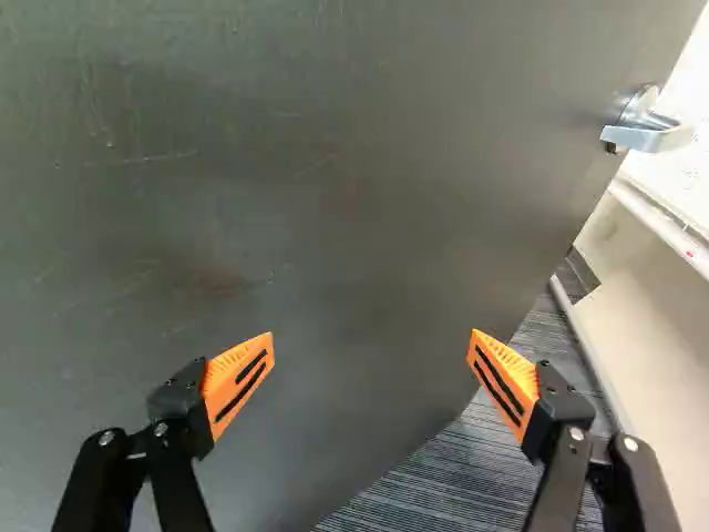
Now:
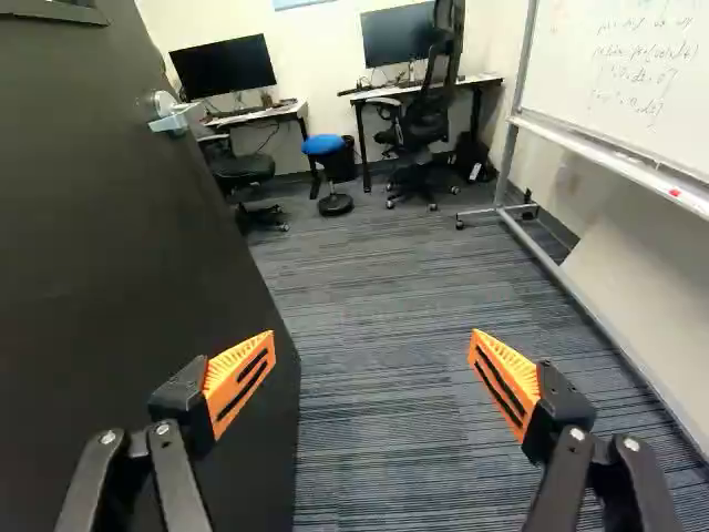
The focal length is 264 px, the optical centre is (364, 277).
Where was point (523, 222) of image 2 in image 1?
hidden
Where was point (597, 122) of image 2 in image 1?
[644, 175]
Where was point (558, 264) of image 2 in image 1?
[573, 303]
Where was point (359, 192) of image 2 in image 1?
hidden
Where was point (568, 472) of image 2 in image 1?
on the gripper
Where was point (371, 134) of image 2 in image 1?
hidden
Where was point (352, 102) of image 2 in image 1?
hidden
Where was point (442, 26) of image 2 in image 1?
hidden
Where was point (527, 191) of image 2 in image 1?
hidden
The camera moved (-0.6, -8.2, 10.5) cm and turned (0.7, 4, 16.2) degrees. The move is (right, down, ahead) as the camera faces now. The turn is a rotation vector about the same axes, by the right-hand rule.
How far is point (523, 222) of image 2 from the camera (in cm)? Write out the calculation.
Match in image 1: hidden, so can't triangulate
Depth ≈ 184.2 cm
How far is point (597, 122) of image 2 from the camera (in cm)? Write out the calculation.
Match in image 1: (644, 175)
Lens distortion: too large to triangulate
Depth ≈ 94.5 cm
